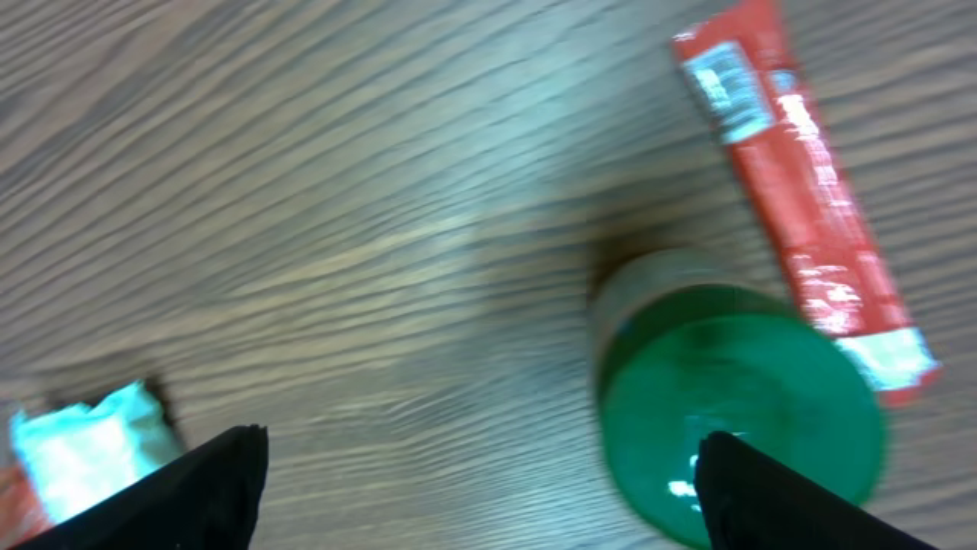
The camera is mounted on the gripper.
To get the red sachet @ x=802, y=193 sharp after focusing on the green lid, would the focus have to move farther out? yes
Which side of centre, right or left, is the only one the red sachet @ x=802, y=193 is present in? right
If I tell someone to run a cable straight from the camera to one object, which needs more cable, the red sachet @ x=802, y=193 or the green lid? the red sachet
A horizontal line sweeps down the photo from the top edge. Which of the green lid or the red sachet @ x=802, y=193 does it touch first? the red sachet
